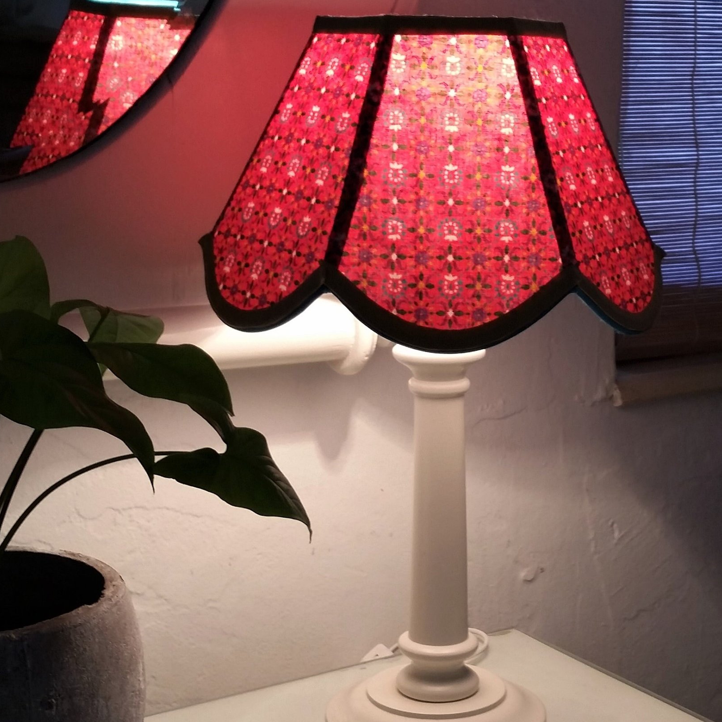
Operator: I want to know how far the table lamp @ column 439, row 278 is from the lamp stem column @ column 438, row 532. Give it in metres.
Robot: 0.20 metres
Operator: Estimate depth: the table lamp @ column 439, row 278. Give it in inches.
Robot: 41 inches
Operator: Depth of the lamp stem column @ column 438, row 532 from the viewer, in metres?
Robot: 1.15 metres
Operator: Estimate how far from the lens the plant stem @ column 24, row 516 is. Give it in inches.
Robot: 40 inches
